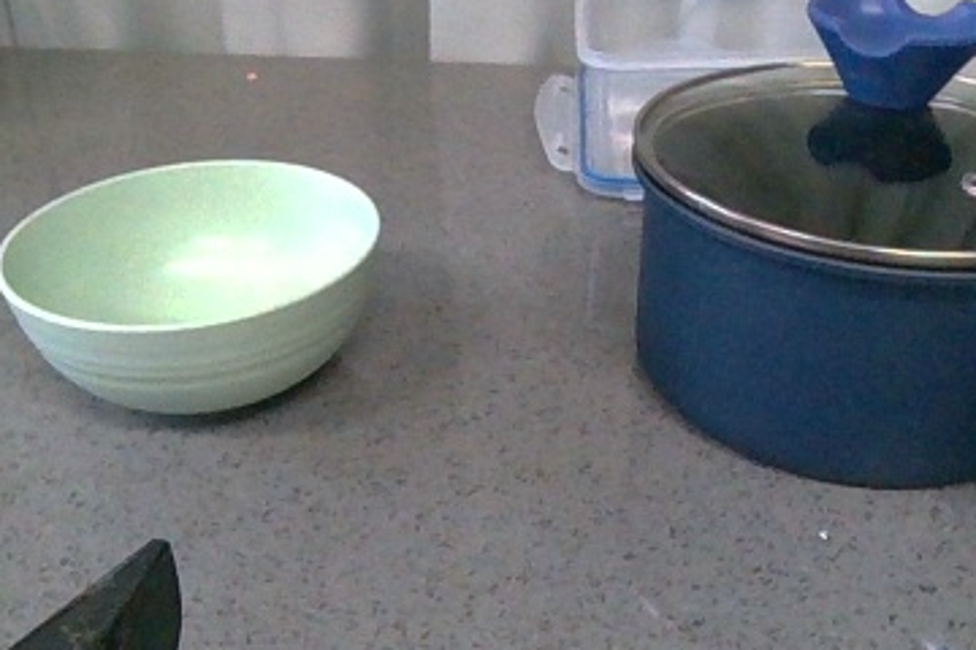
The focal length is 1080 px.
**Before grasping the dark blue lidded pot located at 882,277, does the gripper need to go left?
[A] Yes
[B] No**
[B] No

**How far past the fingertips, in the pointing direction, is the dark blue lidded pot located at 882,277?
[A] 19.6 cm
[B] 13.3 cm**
[A] 19.6 cm

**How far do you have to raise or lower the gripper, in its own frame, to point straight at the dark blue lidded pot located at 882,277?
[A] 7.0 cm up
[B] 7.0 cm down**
[B] 7.0 cm down

